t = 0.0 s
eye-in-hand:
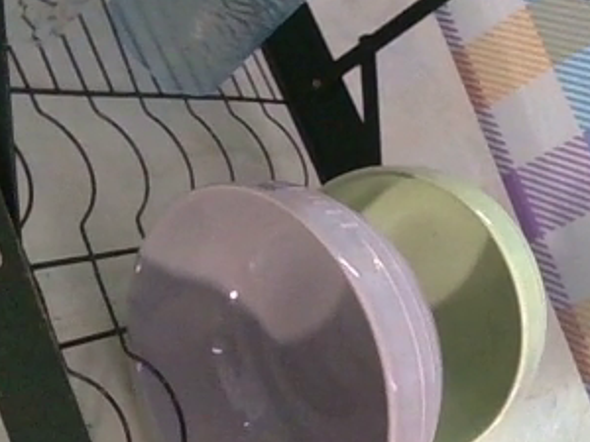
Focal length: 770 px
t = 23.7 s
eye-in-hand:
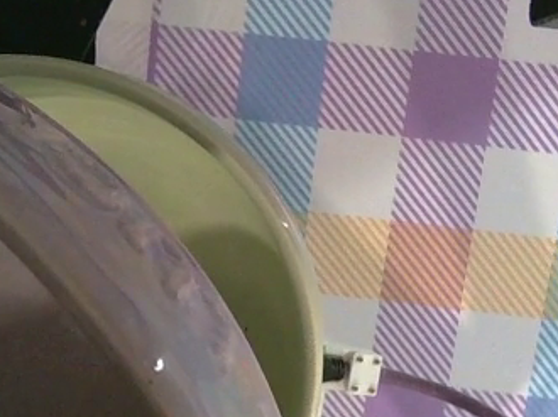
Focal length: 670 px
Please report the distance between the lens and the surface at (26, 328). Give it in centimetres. about 10.7 centimeters
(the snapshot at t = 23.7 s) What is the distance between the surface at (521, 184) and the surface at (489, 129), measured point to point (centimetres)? about 6.8 centimeters
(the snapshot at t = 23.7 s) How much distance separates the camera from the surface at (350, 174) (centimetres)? about 71.1 centimeters
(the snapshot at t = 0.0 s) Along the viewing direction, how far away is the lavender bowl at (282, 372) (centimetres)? about 37.4 centimeters
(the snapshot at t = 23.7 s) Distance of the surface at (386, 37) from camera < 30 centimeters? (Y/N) N
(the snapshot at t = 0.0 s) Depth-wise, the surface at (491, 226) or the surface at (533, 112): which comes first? the surface at (491, 226)
